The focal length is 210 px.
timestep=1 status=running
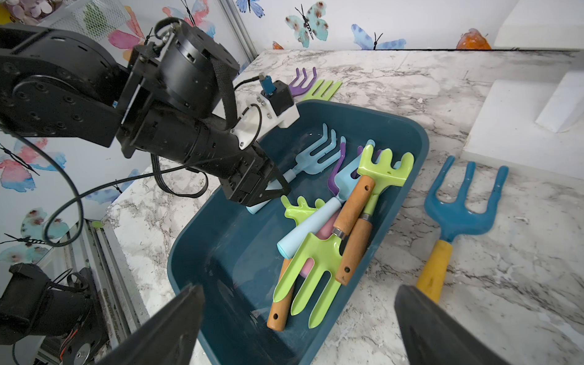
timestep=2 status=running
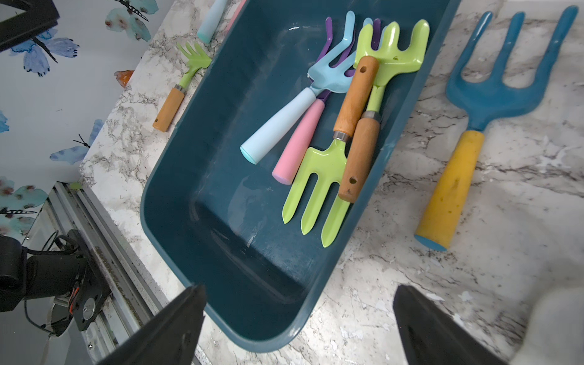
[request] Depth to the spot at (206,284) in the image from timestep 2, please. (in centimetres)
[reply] about 20 cm
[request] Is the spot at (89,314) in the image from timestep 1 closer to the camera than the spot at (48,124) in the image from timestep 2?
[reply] yep
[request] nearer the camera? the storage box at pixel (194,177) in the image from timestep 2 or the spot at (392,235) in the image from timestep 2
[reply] the spot at (392,235) in the image from timestep 2
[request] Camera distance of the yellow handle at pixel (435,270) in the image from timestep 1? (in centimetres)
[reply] about 22 cm
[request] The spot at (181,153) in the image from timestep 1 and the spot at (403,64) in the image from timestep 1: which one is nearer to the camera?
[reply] the spot at (181,153) in the image from timestep 1
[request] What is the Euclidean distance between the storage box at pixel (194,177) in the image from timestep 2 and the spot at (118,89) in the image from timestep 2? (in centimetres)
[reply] about 48 cm
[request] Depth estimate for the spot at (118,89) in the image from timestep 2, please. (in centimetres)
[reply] about 57 cm
